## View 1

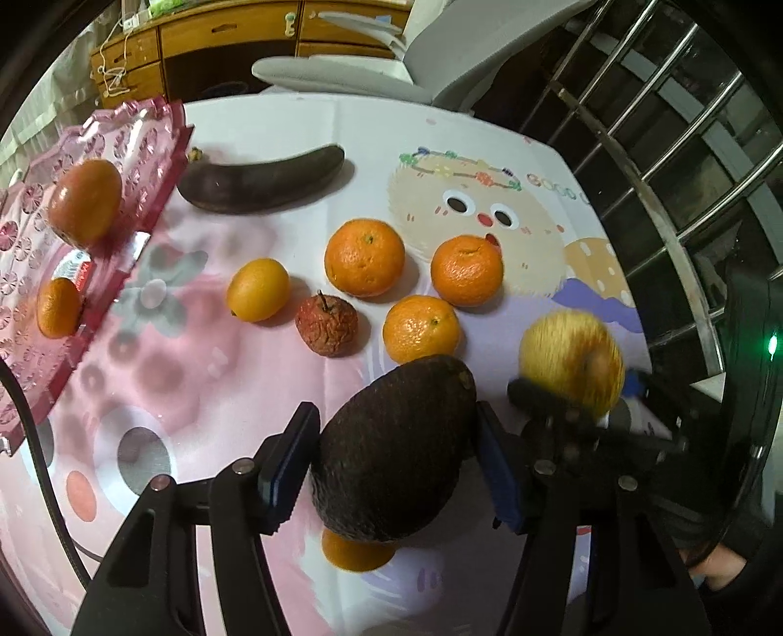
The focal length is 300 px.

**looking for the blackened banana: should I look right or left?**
left

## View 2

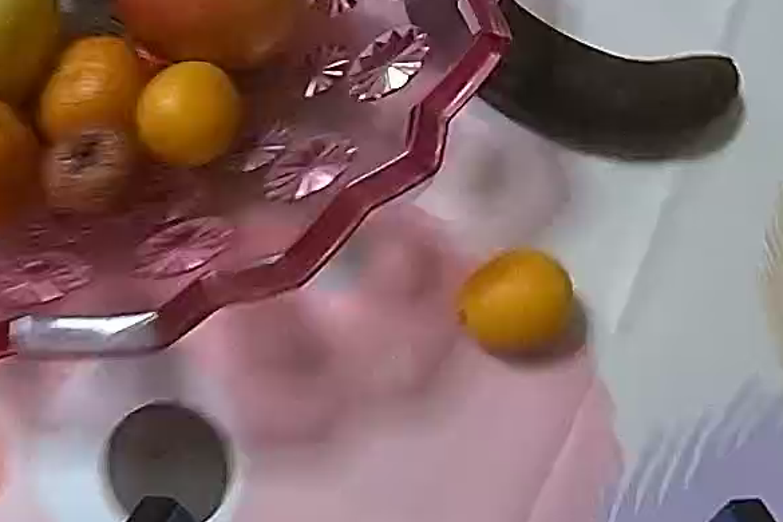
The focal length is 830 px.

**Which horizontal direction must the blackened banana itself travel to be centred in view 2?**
left

